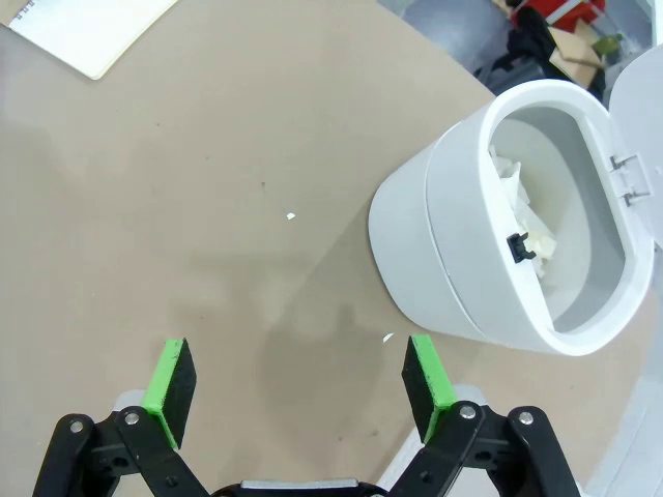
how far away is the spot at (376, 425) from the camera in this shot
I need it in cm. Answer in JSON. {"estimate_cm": 25}
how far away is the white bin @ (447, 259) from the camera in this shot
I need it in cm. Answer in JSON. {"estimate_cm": 18}
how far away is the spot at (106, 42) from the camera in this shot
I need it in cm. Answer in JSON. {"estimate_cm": 23}
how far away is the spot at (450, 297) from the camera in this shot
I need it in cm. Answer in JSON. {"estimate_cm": 19}
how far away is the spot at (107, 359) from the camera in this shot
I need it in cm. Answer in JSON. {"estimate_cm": 21}
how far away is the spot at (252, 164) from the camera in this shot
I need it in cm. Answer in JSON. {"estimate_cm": 25}
